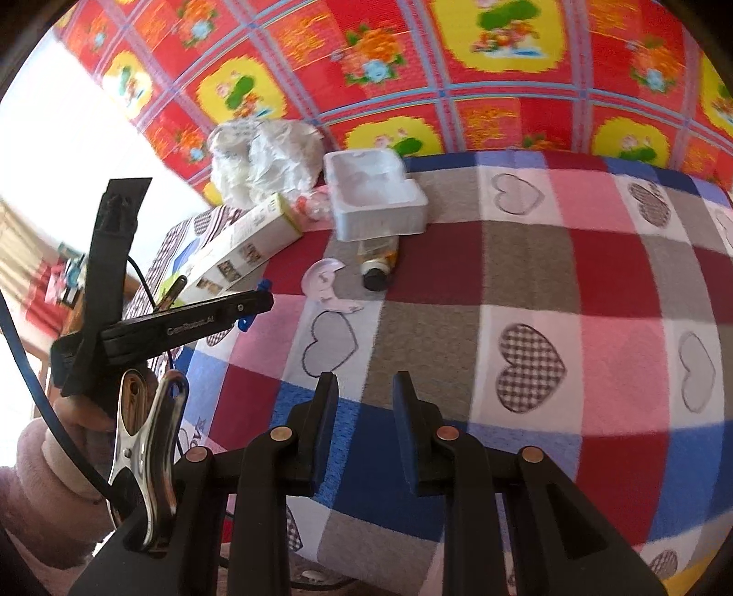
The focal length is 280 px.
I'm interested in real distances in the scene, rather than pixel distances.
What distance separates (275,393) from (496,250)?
0.21 meters

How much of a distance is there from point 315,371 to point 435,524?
14.3 cm

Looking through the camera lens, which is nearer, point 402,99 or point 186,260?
point 402,99

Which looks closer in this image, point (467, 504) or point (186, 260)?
point (467, 504)

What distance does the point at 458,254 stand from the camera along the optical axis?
0.696 ft

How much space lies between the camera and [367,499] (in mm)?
152

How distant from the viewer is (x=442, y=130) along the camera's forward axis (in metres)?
0.26

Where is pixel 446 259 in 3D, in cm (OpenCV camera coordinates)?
(6.2, -3.8, 21.4)

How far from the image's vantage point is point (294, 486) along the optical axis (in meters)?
0.07

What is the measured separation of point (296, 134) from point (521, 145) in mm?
249

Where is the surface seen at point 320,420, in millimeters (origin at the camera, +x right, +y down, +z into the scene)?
(-16, 37, 87)

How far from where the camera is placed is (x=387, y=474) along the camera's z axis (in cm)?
15.6

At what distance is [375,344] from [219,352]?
7.00 inches

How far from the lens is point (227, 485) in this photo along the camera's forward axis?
0.06 m

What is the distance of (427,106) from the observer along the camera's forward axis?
0.764 feet

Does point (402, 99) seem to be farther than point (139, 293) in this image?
No

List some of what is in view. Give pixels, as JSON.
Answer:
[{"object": "pink fuzzy sleeve", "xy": [41, 482]}]

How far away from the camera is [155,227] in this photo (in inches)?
22.55
